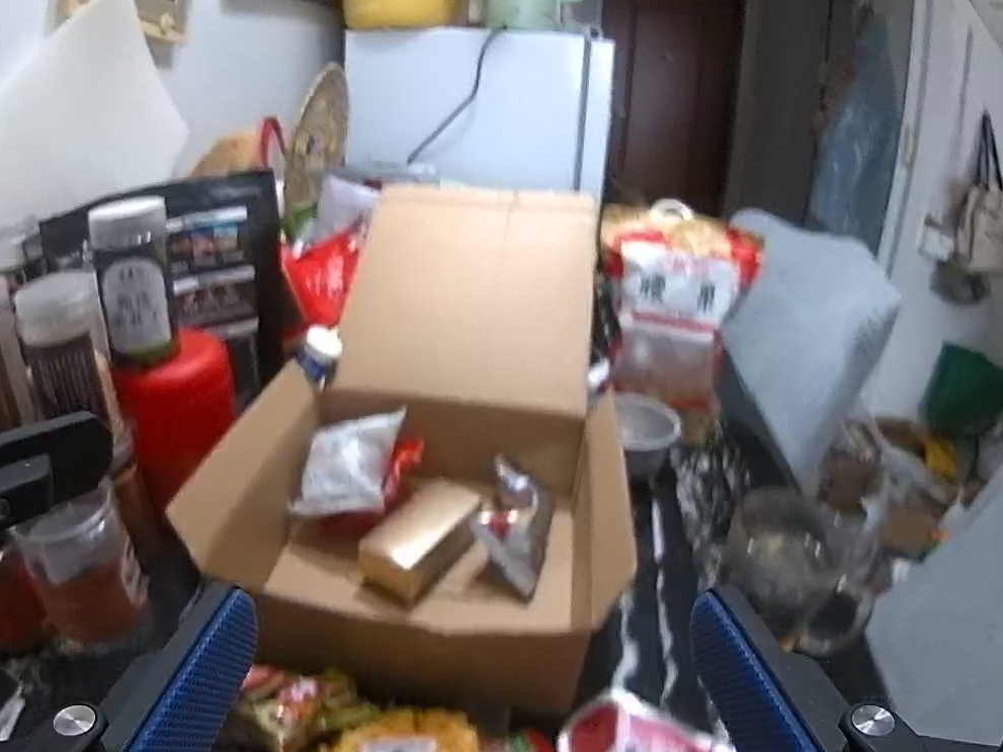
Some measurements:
1. How far away does the gold bar-shaped box at 422,538 sit from the point where this was shot? I need it in centimetres. Leave out the unit.
44.7
2. Would you mind estimating how wide the gold bar-shaped box at 422,538 is? I need it in centimetres. Leave out the unit.
5.8
3. Give the 3D distance separating the gold bar-shaped box at 422,538 and the cardboard box at 473,297. I need it in centimetres. Leave out the unit.
23.8
4. Say the depth of the cardboard box at 473,297. I need it in centimetres. Leave out the unit.
57.3
